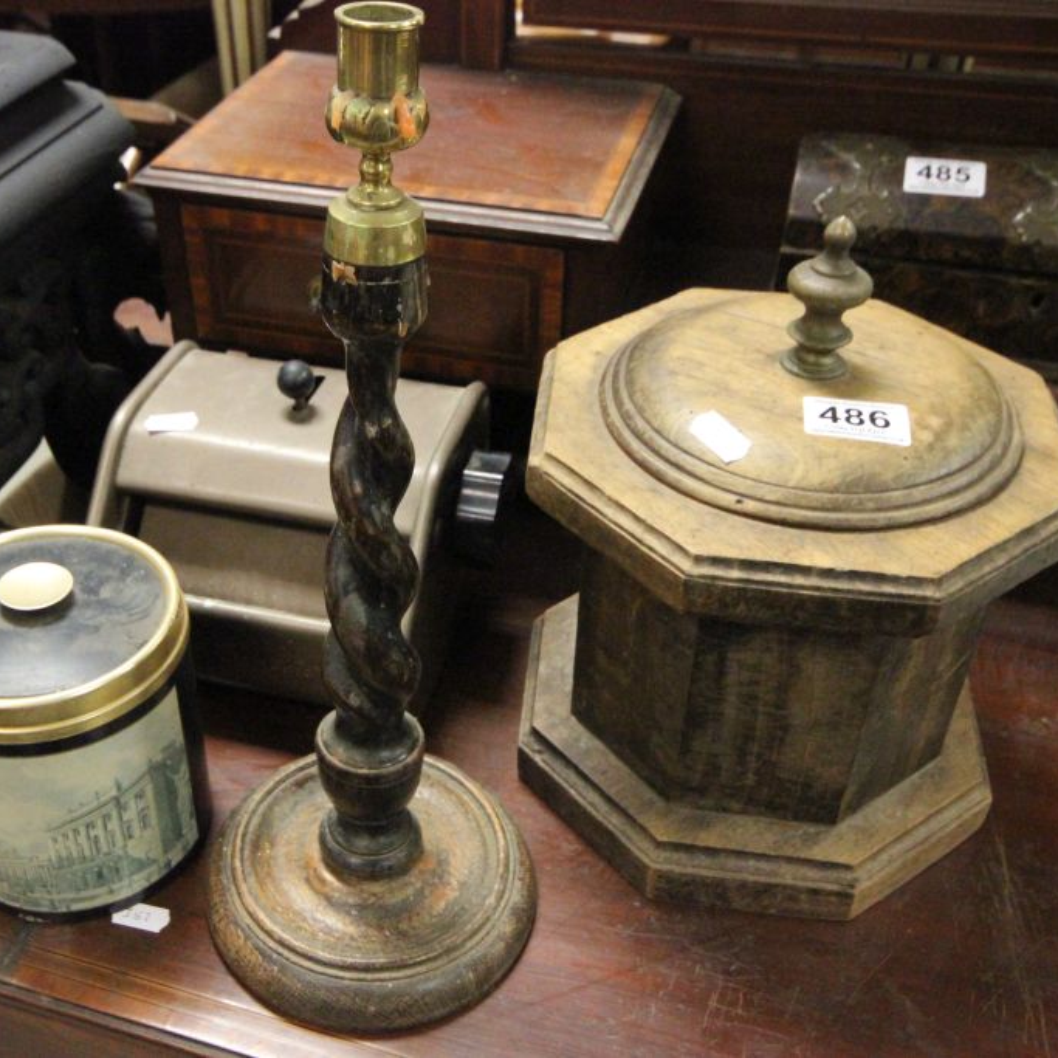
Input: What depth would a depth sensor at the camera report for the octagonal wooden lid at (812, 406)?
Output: Depth: 0.710 m.
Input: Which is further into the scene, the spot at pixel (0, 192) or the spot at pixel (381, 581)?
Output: The spot at pixel (0, 192) lies farther out.
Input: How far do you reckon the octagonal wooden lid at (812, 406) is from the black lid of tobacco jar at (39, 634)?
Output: Straight line: 0.296 m.
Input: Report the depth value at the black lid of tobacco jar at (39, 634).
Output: About 0.725 m from the camera.
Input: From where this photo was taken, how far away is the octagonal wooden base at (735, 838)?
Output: Roughly 0.764 m from the viewpoint.
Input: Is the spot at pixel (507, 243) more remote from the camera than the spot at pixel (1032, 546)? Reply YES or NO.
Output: YES
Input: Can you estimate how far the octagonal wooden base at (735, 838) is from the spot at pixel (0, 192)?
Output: My estimate is 0.421 m.
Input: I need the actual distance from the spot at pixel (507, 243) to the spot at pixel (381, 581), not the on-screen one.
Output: About 0.236 m.
